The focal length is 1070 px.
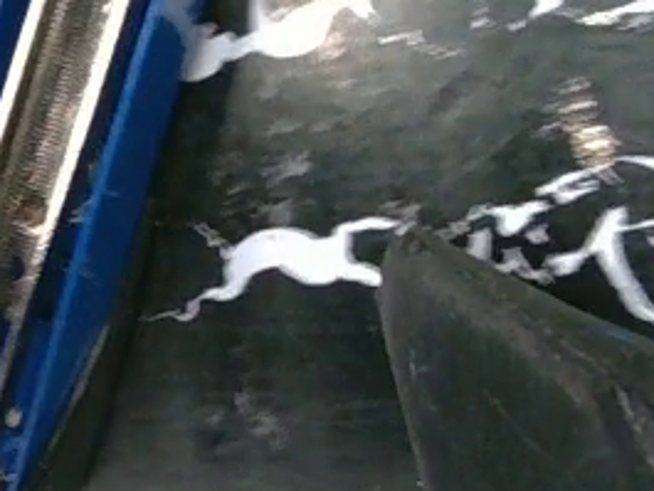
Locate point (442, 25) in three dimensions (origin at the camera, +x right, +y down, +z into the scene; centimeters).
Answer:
(1.5, -3.0, 15.2)

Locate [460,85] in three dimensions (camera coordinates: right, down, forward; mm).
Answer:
(18, -22, 153)

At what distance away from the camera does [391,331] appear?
0.16 metres

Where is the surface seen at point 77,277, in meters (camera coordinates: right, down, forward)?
(-0.034, 0.005, 0.145)

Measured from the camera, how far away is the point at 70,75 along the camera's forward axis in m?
0.14

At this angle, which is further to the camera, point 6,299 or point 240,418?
point 240,418

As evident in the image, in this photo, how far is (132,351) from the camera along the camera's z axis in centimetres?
17.1

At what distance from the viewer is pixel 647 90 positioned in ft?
0.49

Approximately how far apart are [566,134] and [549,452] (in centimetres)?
5.7

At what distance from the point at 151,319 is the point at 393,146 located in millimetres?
47

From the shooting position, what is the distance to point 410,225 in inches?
6.24

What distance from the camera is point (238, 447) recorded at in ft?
0.56

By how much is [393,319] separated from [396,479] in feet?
0.09

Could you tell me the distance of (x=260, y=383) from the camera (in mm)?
168

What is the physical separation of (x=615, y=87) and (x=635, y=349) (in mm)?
52

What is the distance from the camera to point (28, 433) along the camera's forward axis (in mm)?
150

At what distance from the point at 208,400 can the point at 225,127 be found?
43 millimetres

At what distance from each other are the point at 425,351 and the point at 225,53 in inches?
2.04

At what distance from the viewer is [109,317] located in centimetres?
16.1
